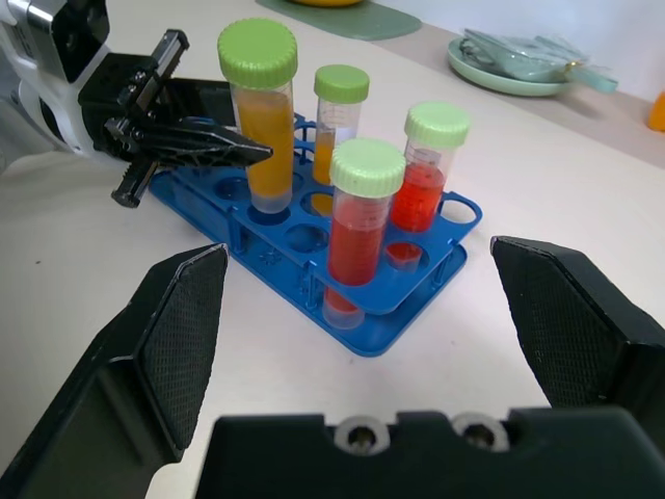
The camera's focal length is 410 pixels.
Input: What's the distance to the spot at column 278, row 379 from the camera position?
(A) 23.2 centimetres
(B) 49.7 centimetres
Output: A
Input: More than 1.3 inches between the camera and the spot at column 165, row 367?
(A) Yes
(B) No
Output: A
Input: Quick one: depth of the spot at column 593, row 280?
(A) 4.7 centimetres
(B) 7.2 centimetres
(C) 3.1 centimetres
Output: B
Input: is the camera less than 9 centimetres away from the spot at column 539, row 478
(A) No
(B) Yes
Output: B
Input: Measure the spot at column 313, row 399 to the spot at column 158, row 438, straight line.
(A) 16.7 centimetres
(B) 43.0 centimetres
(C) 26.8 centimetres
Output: A
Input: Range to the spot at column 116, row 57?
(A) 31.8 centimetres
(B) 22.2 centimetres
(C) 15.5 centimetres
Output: B
